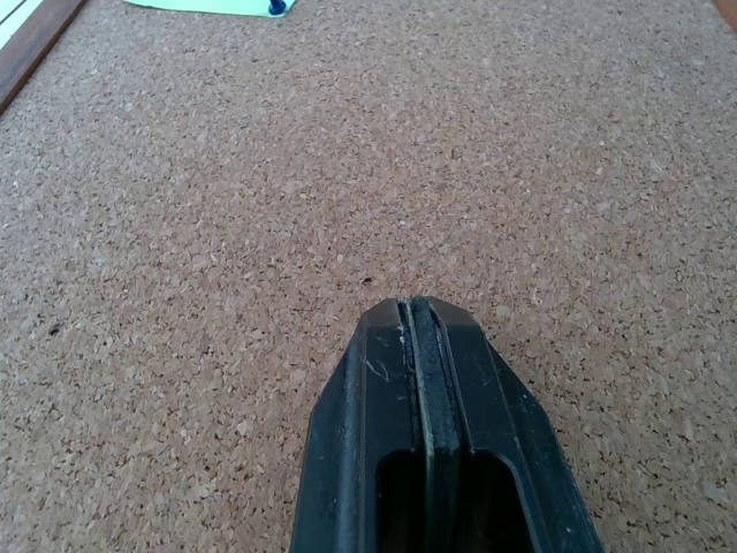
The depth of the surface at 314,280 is 119 mm.
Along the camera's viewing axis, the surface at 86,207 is 136 mm out.
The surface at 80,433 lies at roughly 100 mm from the camera.
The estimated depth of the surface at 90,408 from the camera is 103 mm.
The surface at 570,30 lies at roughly 176 mm from the camera.
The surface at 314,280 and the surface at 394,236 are 25 mm apart.
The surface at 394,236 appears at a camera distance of 126 mm.
